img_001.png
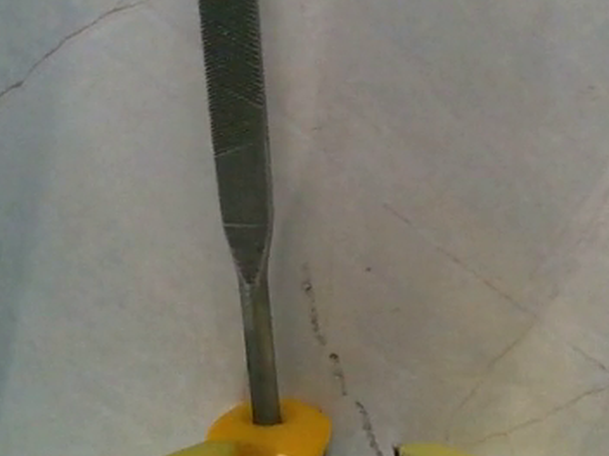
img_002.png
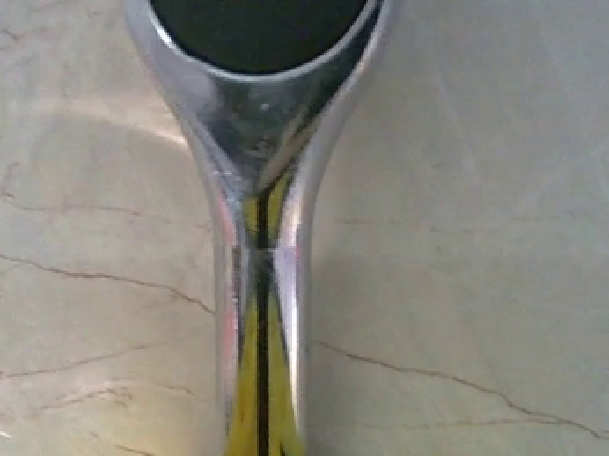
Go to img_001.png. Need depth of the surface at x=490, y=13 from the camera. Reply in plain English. I'd say 0.083 meters.
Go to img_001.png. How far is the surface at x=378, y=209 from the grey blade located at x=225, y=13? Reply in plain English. Just about 0.033 meters.
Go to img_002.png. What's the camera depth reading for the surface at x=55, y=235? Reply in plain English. 0.085 meters.
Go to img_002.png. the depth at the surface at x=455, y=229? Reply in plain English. I'd estimate 0.082 meters.
